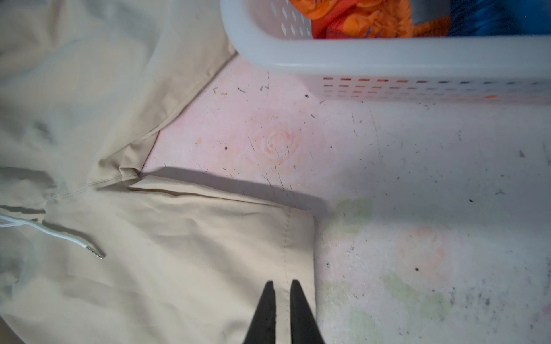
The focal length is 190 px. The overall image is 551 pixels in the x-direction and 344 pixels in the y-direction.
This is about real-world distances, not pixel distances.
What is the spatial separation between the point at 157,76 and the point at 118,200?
133mm

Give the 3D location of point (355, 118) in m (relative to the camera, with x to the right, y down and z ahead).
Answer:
(0.071, -0.052, 0.180)

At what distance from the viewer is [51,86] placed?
0.252m

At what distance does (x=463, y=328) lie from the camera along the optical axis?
0.149m

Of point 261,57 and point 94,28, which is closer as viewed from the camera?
point 261,57

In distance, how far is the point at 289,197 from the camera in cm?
18.6

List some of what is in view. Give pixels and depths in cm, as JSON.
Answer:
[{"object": "white basket", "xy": [387, 54], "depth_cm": 7.6}, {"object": "rainbow shorts", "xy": [357, 18], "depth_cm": 11.0}, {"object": "stitched hem", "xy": [286, 237], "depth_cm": 16.7}]

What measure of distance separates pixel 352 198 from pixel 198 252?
14.9cm

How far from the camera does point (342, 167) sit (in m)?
0.178

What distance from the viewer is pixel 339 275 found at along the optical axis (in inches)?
6.68

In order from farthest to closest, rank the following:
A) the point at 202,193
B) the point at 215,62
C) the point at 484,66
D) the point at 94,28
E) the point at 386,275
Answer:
the point at 94,28 > the point at 215,62 > the point at 202,193 > the point at 386,275 > the point at 484,66

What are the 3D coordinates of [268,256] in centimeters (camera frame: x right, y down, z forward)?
(-0.9, 6.4, 16.8)

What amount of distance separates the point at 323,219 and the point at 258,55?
135mm

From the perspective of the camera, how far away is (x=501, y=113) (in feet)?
0.513

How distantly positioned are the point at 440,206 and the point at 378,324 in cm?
10.5

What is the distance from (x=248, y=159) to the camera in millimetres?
198

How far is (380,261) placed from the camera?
0.165 meters

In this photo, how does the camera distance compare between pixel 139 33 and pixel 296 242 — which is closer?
pixel 296 242
